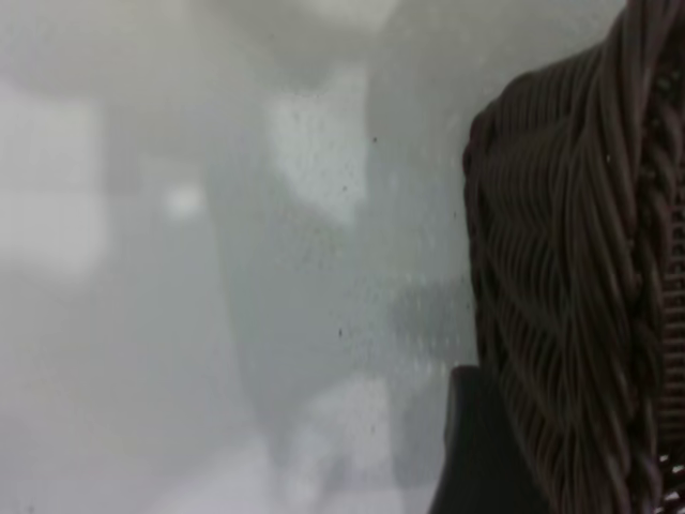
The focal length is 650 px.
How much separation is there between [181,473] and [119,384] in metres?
0.04

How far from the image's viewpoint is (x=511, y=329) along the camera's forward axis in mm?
190

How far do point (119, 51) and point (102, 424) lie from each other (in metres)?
0.11

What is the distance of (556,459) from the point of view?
0.12 m

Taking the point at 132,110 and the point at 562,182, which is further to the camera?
the point at 132,110

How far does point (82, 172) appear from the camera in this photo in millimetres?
183

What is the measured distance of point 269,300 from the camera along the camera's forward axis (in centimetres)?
20.6

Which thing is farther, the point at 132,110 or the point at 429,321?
the point at 429,321

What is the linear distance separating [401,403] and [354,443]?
0.83 inches

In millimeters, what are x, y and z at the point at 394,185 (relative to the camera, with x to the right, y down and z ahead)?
(15, -26, 213)

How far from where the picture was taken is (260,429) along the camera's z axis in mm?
212

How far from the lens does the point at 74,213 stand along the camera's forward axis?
18.4cm

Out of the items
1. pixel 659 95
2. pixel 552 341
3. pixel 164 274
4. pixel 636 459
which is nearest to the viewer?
pixel 636 459

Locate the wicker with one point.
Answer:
(567, 299)

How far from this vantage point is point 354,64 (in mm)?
202

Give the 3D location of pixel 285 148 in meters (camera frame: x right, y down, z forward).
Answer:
(-0.020, -0.036, 0.200)

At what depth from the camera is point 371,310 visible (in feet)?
0.71

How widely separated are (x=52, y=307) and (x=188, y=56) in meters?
0.08
